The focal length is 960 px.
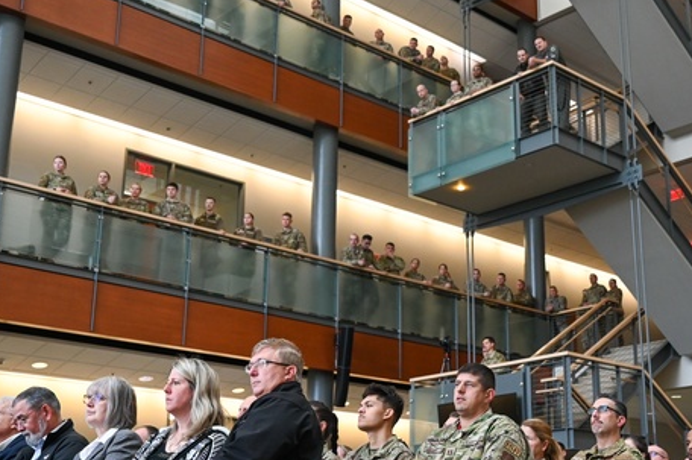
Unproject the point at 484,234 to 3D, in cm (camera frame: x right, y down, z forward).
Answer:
(339, 11, 2314)

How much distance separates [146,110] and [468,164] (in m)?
6.04

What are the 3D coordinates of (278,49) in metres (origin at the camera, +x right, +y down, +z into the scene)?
(-1.09, -2.99, 16.20)

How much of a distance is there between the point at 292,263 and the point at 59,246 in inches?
139

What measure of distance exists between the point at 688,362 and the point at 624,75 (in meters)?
4.89

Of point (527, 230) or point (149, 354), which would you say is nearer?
point (149, 354)

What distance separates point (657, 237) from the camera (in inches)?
536

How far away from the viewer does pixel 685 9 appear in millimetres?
15449

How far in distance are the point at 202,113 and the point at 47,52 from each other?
282 cm

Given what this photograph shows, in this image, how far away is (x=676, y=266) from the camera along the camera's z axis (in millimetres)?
13808

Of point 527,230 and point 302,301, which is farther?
point 527,230

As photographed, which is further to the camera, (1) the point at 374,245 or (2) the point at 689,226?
(1) the point at 374,245

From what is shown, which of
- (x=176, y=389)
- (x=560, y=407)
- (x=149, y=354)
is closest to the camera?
(x=176, y=389)

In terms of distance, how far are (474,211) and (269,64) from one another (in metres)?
4.19

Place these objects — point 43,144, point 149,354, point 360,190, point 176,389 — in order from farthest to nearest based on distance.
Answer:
1. point 360,190
2. point 43,144
3. point 149,354
4. point 176,389

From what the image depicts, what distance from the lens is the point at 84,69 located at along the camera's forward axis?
50.6 ft

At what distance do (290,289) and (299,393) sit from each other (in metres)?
10.2

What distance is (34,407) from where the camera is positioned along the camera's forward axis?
5.84 metres

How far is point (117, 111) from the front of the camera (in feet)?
55.3

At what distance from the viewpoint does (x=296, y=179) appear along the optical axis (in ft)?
65.3

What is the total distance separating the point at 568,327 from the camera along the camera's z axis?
1616 centimetres

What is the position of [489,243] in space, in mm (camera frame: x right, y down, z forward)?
(3537, 339, 23335)

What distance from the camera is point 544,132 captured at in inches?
504
